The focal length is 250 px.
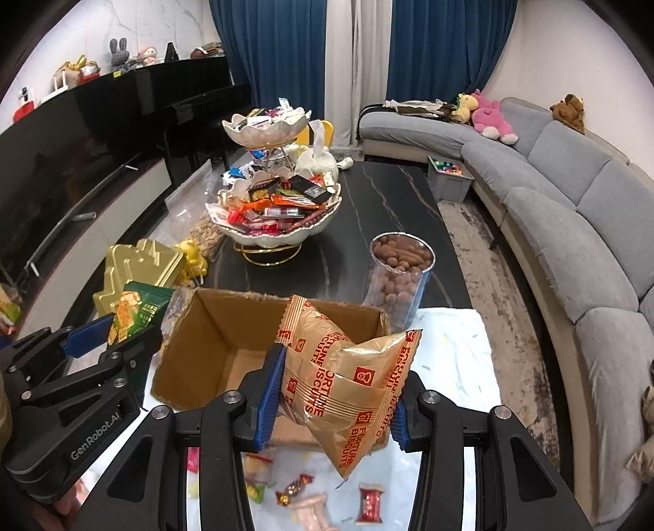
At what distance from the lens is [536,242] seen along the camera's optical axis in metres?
0.73

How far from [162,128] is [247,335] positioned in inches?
64.81

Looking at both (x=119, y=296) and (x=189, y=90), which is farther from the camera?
(x=189, y=90)

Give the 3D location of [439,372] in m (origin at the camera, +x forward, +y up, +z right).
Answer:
(0.360, -0.146, 0.174)

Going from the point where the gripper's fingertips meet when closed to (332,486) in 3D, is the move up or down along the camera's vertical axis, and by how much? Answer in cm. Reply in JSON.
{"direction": "down", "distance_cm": 23.4}

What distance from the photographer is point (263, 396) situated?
0.08 meters

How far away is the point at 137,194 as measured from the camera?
1.09 metres

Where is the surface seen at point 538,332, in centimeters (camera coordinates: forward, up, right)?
(82.5, -22.8, 92.4)

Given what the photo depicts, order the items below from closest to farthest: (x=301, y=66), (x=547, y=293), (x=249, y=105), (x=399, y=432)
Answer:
(x=399, y=432) < (x=547, y=293) < (x=301, y=66) < (x=249, y=105)

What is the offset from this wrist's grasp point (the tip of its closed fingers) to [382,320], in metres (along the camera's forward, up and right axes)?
(0.136, -0.005, 0.054)

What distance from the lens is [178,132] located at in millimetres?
1273

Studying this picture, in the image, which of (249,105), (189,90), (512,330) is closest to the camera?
(512,330)

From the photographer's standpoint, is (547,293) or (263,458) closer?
(263,458)

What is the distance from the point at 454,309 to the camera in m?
0.44

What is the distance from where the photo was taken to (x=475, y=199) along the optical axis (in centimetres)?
153.7

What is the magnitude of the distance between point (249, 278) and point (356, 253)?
0.24 metres

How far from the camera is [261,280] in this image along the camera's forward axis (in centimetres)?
50.1

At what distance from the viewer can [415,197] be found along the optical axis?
2.417 feet

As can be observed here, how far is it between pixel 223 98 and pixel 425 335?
2.21 metres

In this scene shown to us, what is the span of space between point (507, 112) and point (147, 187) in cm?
293.1

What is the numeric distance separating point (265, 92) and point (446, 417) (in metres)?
2.71

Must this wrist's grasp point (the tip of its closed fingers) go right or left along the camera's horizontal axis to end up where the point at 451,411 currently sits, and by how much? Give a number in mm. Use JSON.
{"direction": "right", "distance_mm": 37}

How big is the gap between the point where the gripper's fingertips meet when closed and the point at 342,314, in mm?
150

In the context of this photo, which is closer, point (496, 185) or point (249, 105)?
point (496, 185)

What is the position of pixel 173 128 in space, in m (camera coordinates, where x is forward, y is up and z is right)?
(1.196, 1.011, -1.039)

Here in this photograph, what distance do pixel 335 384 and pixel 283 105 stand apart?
655mm

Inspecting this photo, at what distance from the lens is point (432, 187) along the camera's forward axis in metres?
1.49
